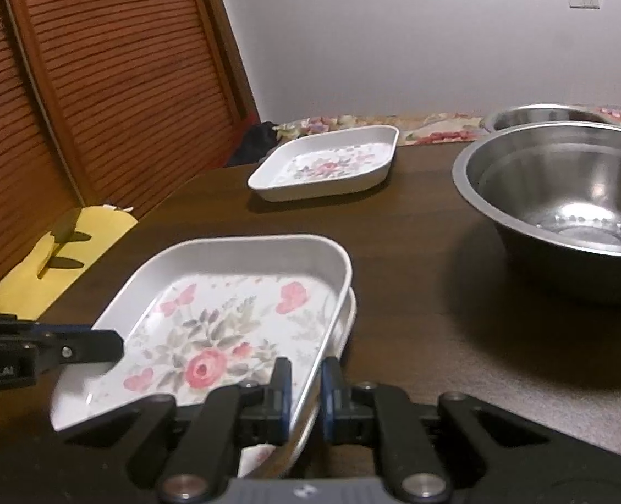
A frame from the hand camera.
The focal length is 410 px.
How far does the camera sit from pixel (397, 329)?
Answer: 8.6 in
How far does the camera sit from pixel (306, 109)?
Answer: 93.2 in
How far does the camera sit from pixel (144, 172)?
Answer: 41.4 in
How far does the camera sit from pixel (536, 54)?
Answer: 65.7 in
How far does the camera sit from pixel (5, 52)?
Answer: 25.6 in
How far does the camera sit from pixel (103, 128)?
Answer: 35.9 in
